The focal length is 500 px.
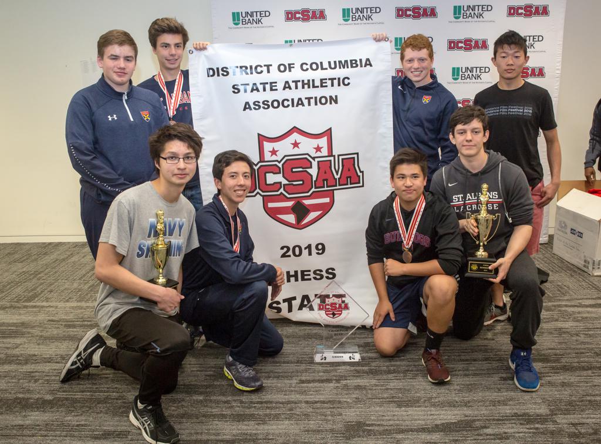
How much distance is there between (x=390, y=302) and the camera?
2766 millimetres

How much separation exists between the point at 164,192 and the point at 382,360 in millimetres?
1423

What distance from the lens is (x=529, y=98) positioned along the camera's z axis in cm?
321

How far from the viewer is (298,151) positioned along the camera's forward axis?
2.96 metres

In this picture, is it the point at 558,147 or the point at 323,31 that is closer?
the point at 558,147

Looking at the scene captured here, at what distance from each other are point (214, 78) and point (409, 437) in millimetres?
2117

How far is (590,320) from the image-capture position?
10.1 ft

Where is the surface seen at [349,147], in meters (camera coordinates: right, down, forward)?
(0.29, -0.44, 2.96)

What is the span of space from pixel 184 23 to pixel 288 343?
133 inches

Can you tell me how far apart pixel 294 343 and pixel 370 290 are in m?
0.57

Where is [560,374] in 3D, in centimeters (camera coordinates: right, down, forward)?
(128, 75, 248)

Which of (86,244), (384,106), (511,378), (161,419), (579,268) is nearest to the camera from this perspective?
(161,419)

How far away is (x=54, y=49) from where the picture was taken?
491cm

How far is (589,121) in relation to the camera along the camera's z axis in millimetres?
4871

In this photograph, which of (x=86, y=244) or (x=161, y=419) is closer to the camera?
(x=161, y=419)

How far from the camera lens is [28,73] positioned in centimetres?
497

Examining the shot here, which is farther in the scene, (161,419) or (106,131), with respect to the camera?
(106,131)

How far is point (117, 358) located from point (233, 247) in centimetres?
76

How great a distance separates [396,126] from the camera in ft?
9.96

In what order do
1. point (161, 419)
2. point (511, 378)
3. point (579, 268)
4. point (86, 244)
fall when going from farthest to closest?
point (86, 244) > point (579, 268) > point (511, 378) > point (161, 419)

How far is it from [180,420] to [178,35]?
2.14 meters

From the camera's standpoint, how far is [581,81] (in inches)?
189

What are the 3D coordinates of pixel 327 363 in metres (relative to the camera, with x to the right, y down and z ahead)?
(0.14, 0.75, 2.67)
